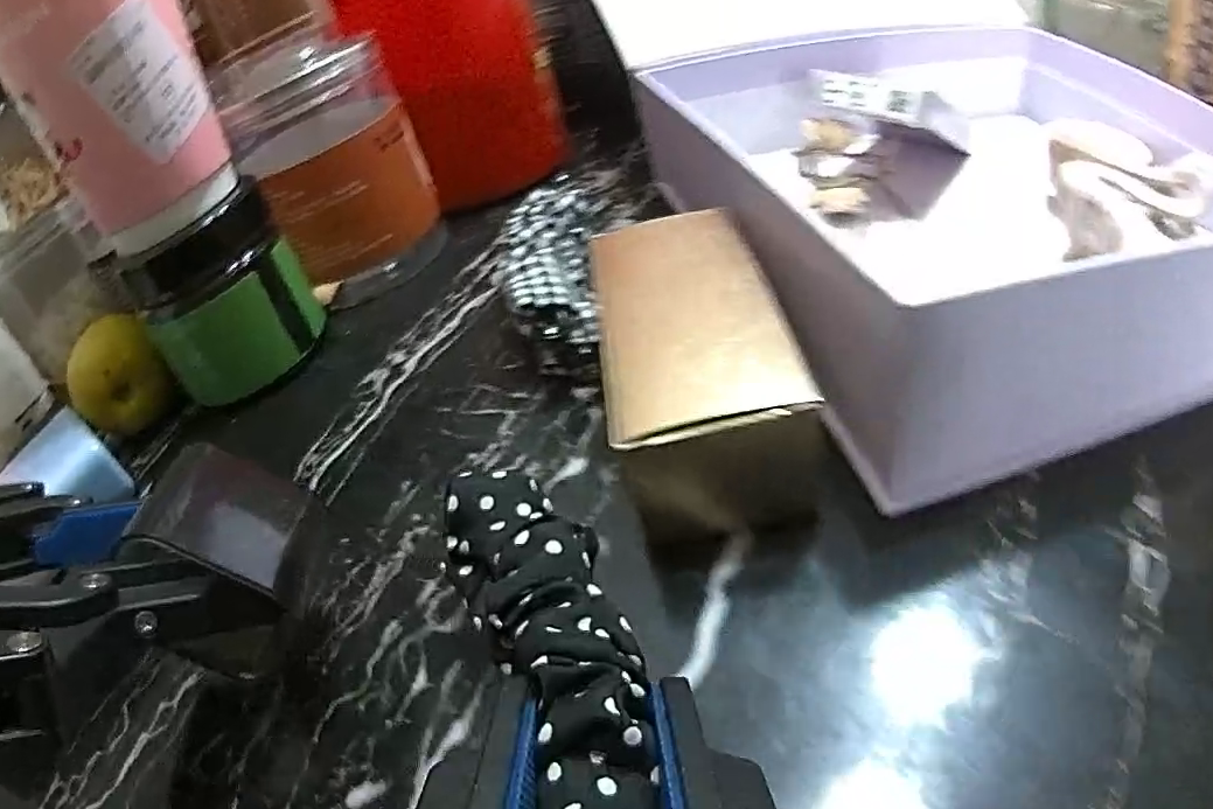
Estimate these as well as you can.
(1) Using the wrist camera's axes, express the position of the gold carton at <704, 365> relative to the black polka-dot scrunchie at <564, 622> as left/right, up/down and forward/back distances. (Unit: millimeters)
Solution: 30 right; 52 up; 33 forward
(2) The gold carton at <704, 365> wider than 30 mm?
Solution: yes
